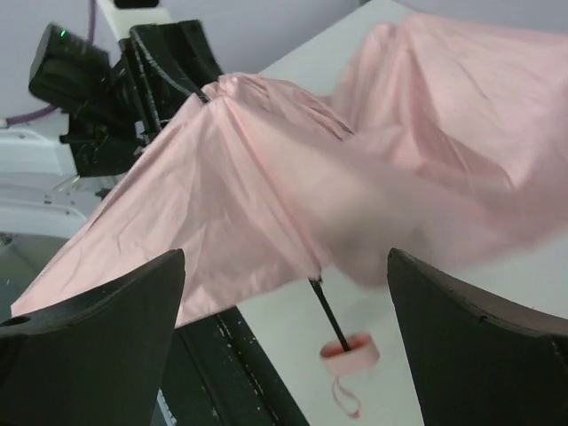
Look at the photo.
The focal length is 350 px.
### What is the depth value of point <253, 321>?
20.8 inches

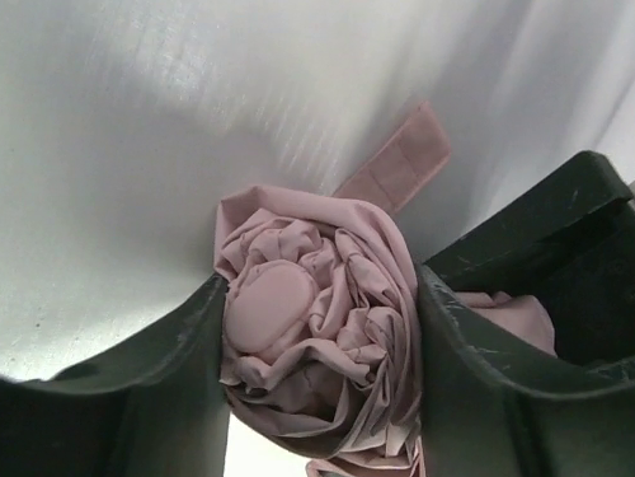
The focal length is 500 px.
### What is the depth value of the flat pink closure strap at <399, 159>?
6.9 inches

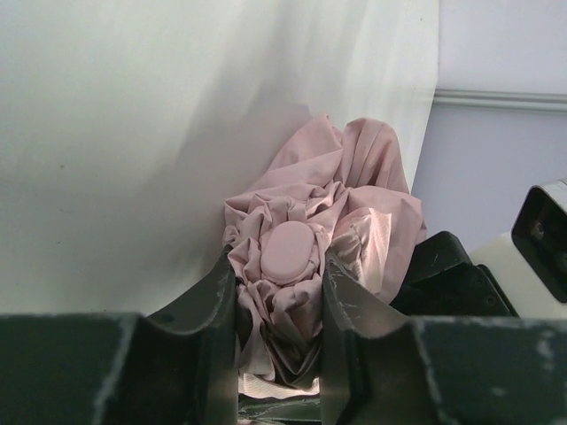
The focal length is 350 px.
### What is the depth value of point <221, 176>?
6.0 inches

